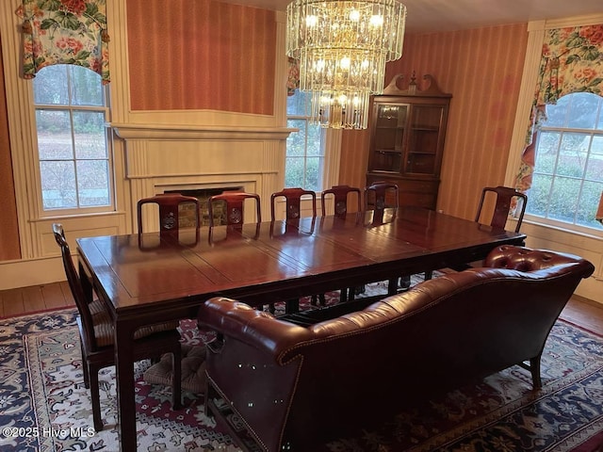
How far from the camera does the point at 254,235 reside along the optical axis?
118 inches

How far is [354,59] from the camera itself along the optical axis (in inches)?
112

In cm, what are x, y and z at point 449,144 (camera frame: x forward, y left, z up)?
(523, -174, 96)

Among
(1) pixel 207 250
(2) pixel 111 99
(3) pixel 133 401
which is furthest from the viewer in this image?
(2) pixel 111 99

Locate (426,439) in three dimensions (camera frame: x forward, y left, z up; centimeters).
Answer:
(224, -63, -107)

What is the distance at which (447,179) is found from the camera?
530 centimetres

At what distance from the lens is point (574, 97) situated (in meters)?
4.34

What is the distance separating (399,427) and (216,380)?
0.99 meters

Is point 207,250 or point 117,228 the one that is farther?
point 117,228

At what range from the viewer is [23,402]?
2387mm

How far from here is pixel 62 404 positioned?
7.84 ft

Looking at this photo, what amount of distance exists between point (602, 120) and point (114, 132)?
4.48m

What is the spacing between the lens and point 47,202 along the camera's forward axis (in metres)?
3.93

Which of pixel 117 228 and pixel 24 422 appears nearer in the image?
pixel 24 422

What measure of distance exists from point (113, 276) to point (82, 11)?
105 inches

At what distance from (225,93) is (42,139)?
5.60 ft

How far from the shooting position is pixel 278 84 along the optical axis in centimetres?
478

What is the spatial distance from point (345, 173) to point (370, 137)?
0.56 m

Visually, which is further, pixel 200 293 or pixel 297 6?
pixel 297 6

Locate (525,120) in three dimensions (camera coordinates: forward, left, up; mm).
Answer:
(4535, -2279, 1080)

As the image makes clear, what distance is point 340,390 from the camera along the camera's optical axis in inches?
68.1

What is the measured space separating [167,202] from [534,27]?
388cm

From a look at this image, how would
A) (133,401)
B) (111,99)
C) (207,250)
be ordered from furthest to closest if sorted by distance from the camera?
(111,99) → (207,250) → (133,401)
